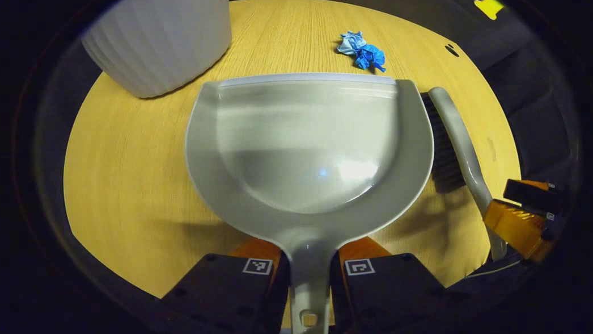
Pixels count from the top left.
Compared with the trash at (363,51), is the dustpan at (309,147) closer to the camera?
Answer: Yes
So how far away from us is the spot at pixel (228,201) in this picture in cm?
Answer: Around 12.5 centimetres
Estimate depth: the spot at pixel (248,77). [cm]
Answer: Around 14.0 centimetres
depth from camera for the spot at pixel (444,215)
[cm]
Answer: Around 16.1 centimetres
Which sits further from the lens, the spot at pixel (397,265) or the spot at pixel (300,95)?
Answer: The spot at pixel (300,95)
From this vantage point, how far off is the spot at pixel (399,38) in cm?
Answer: Around 23.1 centimetres
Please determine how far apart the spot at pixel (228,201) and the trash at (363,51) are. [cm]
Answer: Around 24.9 centimetres
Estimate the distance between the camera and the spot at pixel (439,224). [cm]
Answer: Around 15.9 centimetres
